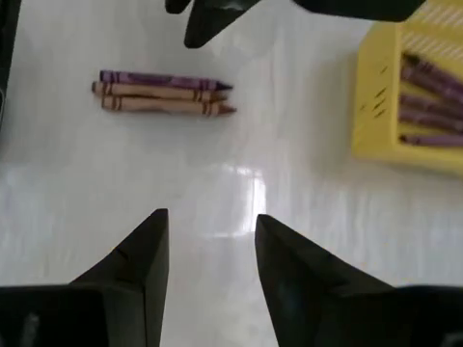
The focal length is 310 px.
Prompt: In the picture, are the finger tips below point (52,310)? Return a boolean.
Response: false

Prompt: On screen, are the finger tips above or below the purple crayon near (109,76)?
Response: below

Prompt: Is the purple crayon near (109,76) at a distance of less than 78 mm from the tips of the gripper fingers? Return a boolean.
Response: false

